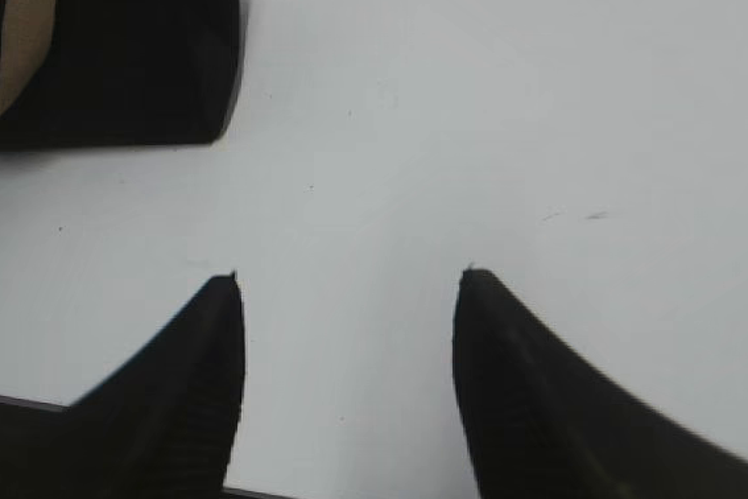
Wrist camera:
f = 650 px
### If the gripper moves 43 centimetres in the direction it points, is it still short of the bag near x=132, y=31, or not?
No

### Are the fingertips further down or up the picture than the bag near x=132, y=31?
Down

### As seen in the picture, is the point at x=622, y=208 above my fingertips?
Yes

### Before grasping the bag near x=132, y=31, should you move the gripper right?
No

